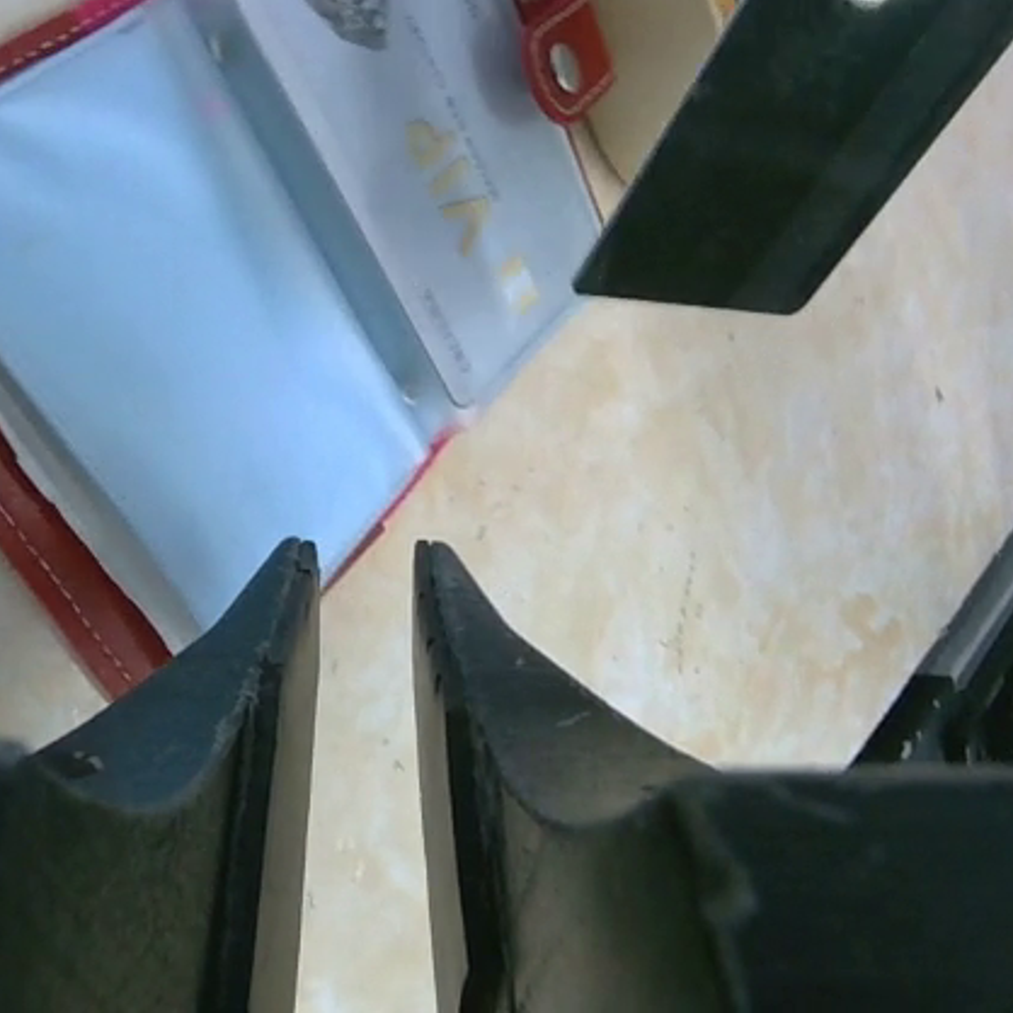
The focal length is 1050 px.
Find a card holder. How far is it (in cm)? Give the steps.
Location: (151, 260)
Edge pixels: (78, 8), (362, 545)
Span in the image = √((362 - 78)² + (545 - 8)²) = 607 px
Physical span ≈ 10.1 cm
Depth = focal length · physical span / span in the image = 1050 · 10.1 / 607 = 17.5 cm
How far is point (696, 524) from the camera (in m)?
0.285
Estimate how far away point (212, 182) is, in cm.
17.0
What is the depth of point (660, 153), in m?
0.147
